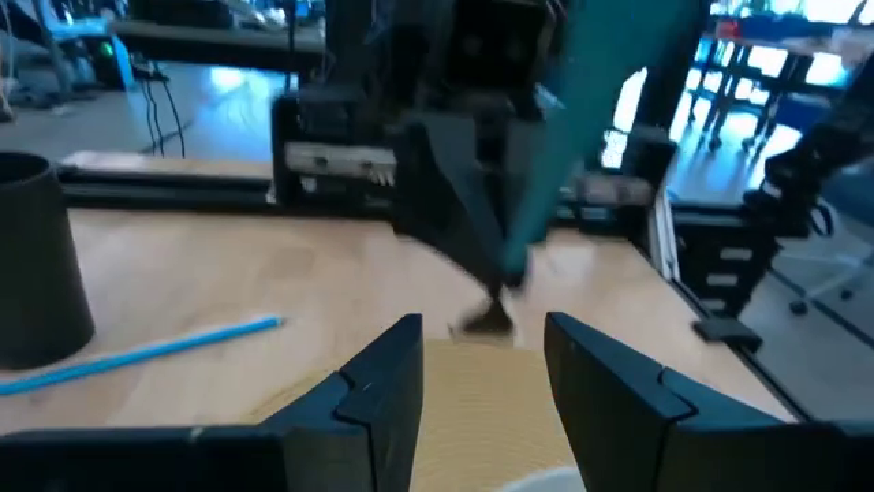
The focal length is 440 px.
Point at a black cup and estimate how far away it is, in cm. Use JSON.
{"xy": [34, 258], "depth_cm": 26.9}
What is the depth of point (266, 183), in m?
0.561
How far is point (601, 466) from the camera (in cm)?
7.7
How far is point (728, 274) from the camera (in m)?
0.611
